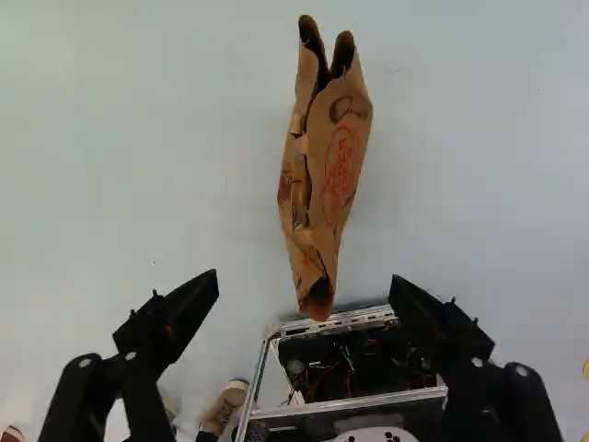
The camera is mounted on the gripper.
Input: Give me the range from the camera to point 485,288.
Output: Around 69.1 cm.
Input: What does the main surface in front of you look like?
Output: Smooth, plain and pale whitish
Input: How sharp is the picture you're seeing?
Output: Somewhat soft and low-resolution
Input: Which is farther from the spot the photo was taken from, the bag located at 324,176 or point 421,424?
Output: Point 421,424, by depth.
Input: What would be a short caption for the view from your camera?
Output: Crumpled brown paper item beyond black gripper fingers
